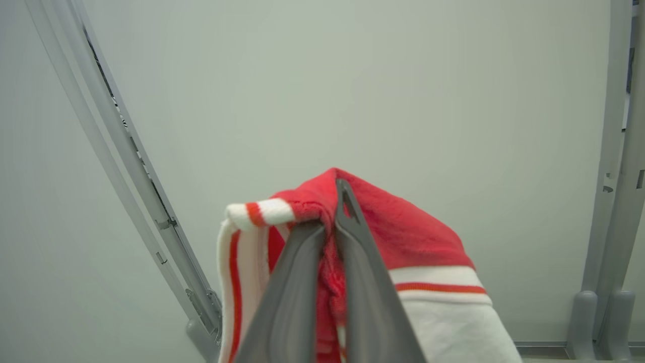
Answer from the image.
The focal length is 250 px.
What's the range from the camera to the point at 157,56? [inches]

approx. 20.2in

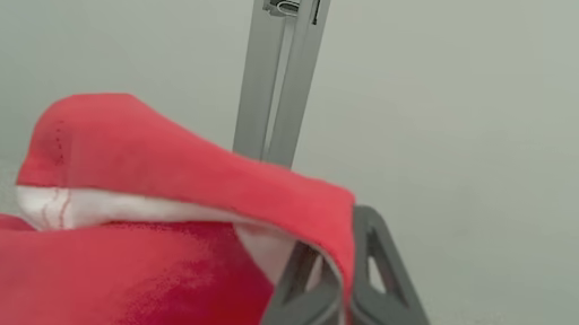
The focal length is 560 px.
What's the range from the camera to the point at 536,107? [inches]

approx. 23.2in

